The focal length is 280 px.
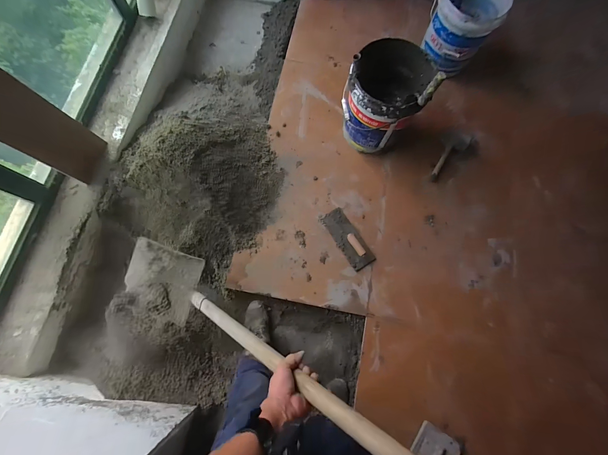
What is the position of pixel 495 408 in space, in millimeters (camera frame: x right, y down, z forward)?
(786, 745, 1162)

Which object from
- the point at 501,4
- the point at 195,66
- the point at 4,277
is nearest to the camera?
the point at 4,277

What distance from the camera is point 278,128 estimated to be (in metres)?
1.351

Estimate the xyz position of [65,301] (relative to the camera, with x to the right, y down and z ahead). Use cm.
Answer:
(-88.7, 27.7, 105.1)

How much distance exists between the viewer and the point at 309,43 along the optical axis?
4.863 feet

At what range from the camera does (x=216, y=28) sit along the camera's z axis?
5.051 ft

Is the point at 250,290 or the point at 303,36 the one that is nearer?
the point at 250,290

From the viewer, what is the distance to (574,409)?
1.273 metres

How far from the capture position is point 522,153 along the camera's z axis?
1.159m

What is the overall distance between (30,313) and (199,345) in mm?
590

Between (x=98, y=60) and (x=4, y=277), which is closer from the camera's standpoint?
(x=4, y=277)

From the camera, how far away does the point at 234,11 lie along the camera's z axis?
1.567 metres

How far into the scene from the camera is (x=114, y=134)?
1165mm

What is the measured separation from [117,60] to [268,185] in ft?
2.872

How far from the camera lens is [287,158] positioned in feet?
4.322

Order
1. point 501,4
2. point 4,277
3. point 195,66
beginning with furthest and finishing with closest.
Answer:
1. point 195,66
2. point 501,4
3. point 4,277

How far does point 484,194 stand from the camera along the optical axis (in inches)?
49.22

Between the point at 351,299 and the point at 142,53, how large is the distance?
143.1 cm

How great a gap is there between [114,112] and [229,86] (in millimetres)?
550

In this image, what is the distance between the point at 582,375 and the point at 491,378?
0.379 metres

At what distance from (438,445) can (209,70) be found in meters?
1.934

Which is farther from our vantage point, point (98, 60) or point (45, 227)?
point (98, 60)

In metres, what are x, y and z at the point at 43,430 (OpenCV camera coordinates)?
(-0.660, 0.515, 0.718)
